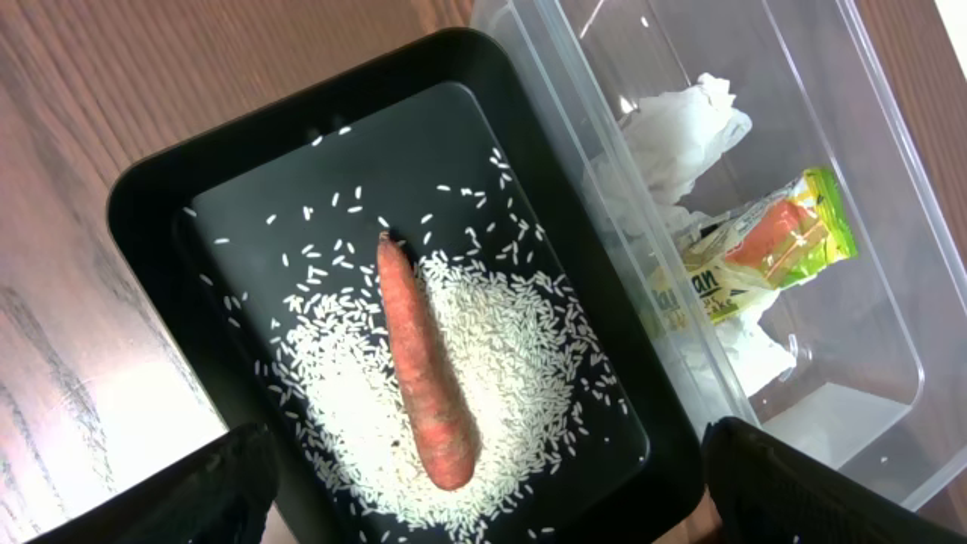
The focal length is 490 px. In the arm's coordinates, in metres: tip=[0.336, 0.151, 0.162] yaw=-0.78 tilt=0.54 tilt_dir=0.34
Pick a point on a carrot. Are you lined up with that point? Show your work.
Carrot: pixel (441, 420)
Going straight down, the gripper lands at: (406, 347)
Error right in the picture ≈ 0.017 m
Error up in the picture ≈ -0.035 m
Picture right, in the arm's axes = (cos(yaw), sin(yaw)) = (cos(-0.78), sin(-0.78)) = (0.711, -0.703)
Picture up, in the arm's axes = (-sin(yaw), cos(yaw)) = (0.703, 0.711)
Move = error right * picture right + error up * picture up = 0.017 * (0.711, -0.703) + (-0.035) * (0.703, 0.711) = (-0.013, -0.037) m
Goal = tip + move = (0.336, 0.151) + (-0.013, -0.037) = (0.323, 0.114) m
Length of the move = sqrt((-0.013)^2 + (-0.037)^2) = 0.039 m
Lined up (within 0.02 m)? 0.039 >= 0.02, so no
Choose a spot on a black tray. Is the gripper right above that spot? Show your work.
Black tray: pixel (431, 100)
Going straight down, the gripper lands at: (406, 347)
Error right in the picture ≈ 0.013 m
Error up in the picture ≈ 0.131 m
Picture right, in the arm's axes = (cos(yaw), sin(yaw)) = (cos(-0.78), sin(-0.78)) = (0.711, -0.703)
Picture up, in the arm's axes = (-sin(yaw), cos(yaw)) = (0.703, 0.711)
Move = error right * picture right + error up * picture up = 0.013 * (0.711, -0.703) + 0.131 * (0.703, 0.711) = (0.101, 0.084) m
Goal = tip + move = (0.336, 0.151) + (0.101, 0.084) = (0.437, 0.235) m
Length of the move = sqrt(0.101^2 + 0.084^2) = 0.131 m
Lined up (within 0.02 m)? 0.131 >= 0.02, so no
